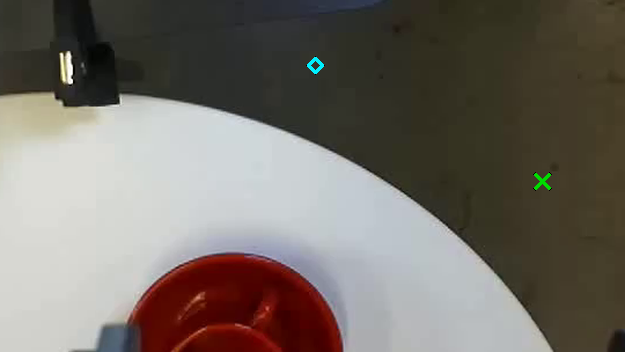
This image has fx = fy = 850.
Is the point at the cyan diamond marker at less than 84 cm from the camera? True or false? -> False.
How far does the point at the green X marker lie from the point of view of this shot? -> 149 cm.
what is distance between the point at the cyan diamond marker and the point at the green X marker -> 43 cm.
